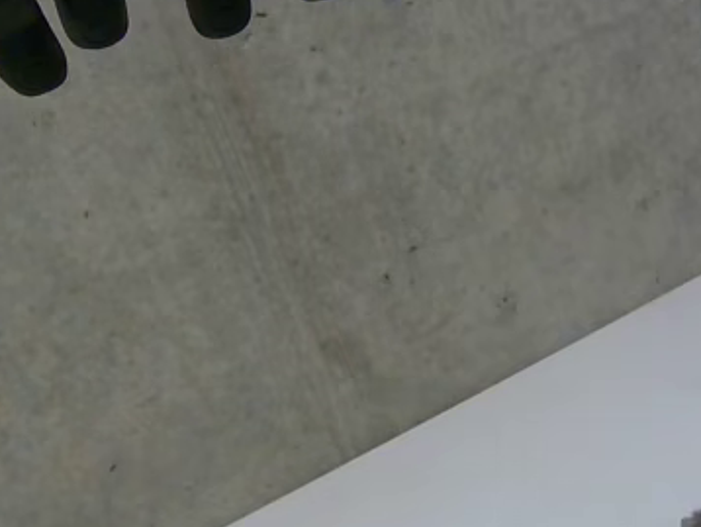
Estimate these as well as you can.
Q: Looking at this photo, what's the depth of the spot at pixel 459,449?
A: About 69.9 centimetres
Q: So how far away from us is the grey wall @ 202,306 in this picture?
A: About 70.4 centimetres
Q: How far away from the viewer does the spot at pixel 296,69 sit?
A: About 71.9 centimetres
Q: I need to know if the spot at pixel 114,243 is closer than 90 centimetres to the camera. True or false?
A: True
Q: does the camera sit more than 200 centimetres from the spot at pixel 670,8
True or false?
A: False
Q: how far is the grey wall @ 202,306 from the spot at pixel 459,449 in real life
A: About 26.9 centimetres
